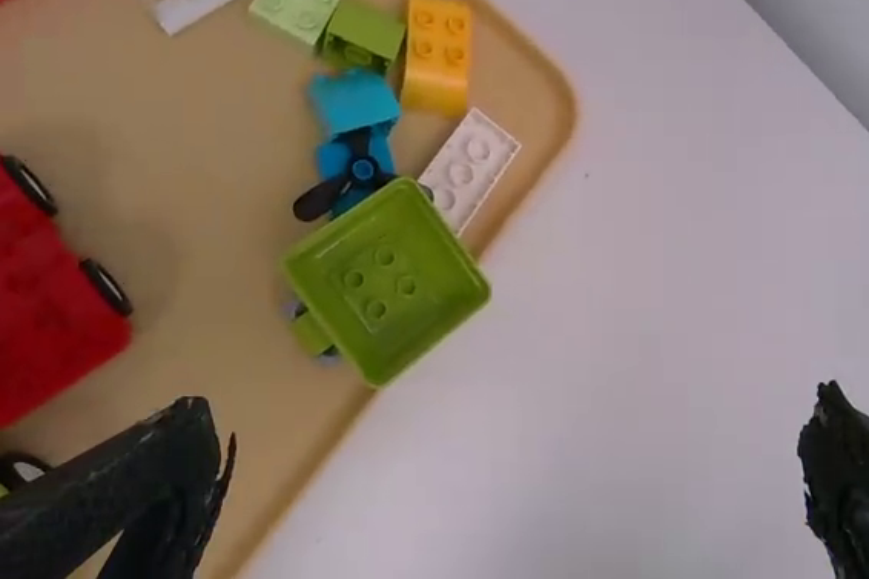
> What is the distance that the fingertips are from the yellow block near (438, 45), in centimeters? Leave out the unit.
23.7
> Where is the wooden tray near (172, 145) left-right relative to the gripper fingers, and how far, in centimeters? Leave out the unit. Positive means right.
-14.8
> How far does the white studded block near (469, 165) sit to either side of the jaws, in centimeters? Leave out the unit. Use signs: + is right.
-1.8
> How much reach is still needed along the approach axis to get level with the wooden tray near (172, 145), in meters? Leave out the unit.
0.181
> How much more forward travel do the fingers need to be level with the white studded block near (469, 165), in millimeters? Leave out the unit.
209
